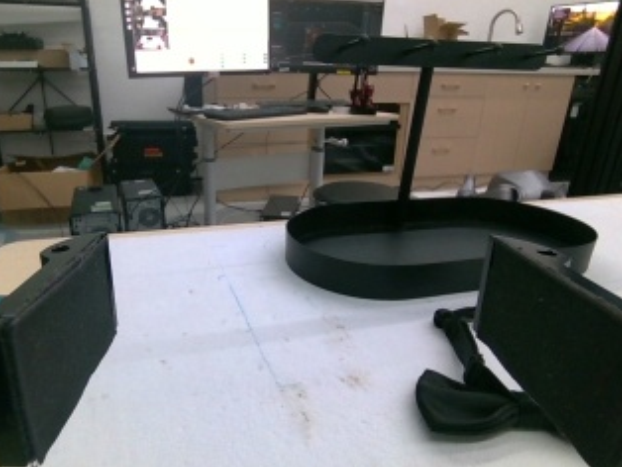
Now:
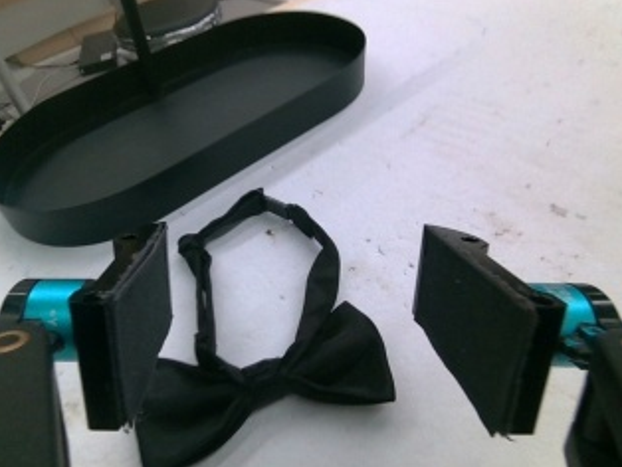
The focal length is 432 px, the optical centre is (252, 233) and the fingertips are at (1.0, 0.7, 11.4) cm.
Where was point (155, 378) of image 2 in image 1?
[430, 378]
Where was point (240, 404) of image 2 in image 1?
[509, 410]
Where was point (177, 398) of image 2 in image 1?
[452, 392]
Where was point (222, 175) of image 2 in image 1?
[465, 286]
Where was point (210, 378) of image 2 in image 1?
[477, 390]
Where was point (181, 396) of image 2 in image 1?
[452, 392]
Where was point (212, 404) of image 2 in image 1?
[480, 408]
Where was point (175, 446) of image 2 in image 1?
[449, 420]
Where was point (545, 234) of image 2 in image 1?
out of view
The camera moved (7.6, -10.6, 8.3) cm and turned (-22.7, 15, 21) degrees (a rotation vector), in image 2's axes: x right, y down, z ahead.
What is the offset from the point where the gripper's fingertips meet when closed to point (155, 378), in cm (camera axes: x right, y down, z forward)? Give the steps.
In image 1: (430, 378)
Lens distortion: small
With the camera's turn undone = (430, 378) rotated by (22.7, -15, -21) degrees = (312, 154)
Parallax in y = 154 − 378 = -224 px
Pixels from centre = 154 − 233 = -79 px
Depth = (focal length × move down − pixels from centre × move ahead) ÷ parallax = (432 × (-10.6) − (-79) × 8.3) ÷ (-224) = (-4579.2 − (-655.7)) ÷ (-224) = -3923.5 ÷ (-224) = 17.5 cm
Right of the camera = (x − centre x) × depth ÷ focal length = (155 − 252) × 17.5 ÷ 432 = -3.9 cm
Down from the camera = (y − centre y) × depth ÷ focal length = (378 − 233) × 17.5 ÷ 432 = 5.9 cm
From the fingertips = (right, down, depth) − fingertips = (-3.9, 5.9, 17.5) − (1.0, 0.7, 11.4) = (-4.9, 5.2, 6.1) cm
Between the fingers? no
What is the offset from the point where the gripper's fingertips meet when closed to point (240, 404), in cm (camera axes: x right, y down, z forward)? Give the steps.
In image 1: (509, 410)
Lens distortion: small
With the camera's turn undone = (509, 410) rotated by (22.7, -15, -21) degrees = (378, 155)
Parallax in y = 155 − 404 = -249 px
Pixels from centre = 155 − 233 = -78 px
Depth = (focal length × move down − pixels from centre × move ahead) ÷ parallax = (432 × (-10.6) − (-78) × 8.3) ÷ (-249) = (-4579.2 − (-647.4)) ÷ (-249) = -3931.8 ÷ (-249) = 15.8 cm
Right of the camera = (x − centre x) × depth ÷ focal length = (240 − 252) × 15.8 ÷ 432 = -0.4 cm
Down from the camera = (y − centre y) × depth ÷ focal length = (404 − 233) × 15.8 ÷ 432 = 6.3 cm
From the fingertips = (right, down, depth) − fingertips = (-0.4, 6.3, 15.8) − (1.0, 0.7, 11.4) = (-1.4, 5.6, 4.4) cm
Between the fingers? no
